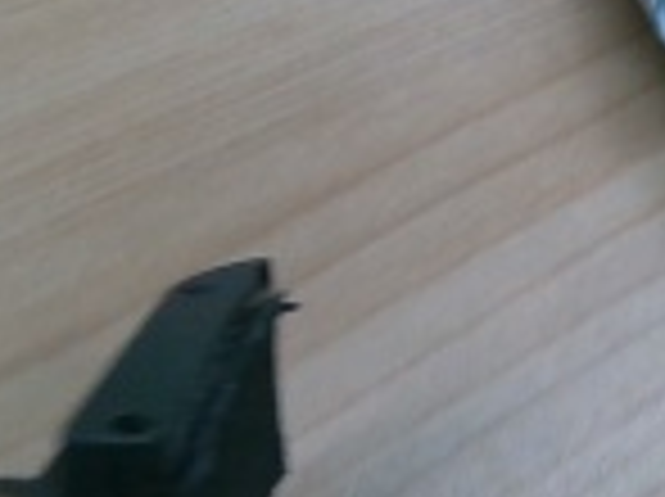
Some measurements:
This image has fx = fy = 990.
The distance between the lens and the surface at (495, 277) is 14.5 cm.
The vector from the surface at (517, 363) to the surface at (495, 277) has a length of 1.4 cm.
From the viewpoint of this photo, the surface at (228, 246) is 15.1 cm away.
The distance between the lens and the surface at (454, 65) is 16.7 cm.
